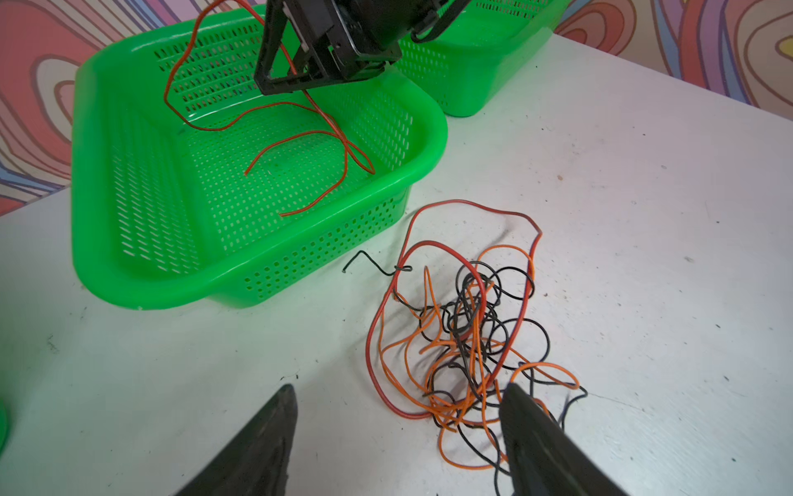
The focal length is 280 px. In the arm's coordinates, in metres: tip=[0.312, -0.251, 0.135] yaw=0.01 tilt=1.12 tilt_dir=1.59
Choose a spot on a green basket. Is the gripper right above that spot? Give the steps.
Green basket: at (180, 233)
Going straight down, the gripper lands at: (400, 435)
Offset right in the picture: about -0.201 m
Offset up in the picture: about 0.142 m
Picture right, in the arm's axes = (cos(yaw), sin(yaw)) = (cos(0.01), sin(0.01)) = (1.000, 0.010)
Picture up, in the arm's axes = (-sin(yaw), cos(yaw)) = (-0.010, 1.000)
Move = offset right * picture right + offset up * picture up = -0.201 * (1.000, 0.010) + 0.142 * (-0.010, 1.000) = (-0.202, 0.140) m
New position = tip + move = (0.312, -0.251) + (-0.202, 0.140) = (0.110, -0.111) m
Length of the move = sqrt((-0.202)^2 + 0.140^2) = 0.246 m
Lined up (within 0.02 m)? 0.246 >= 0.02, so no
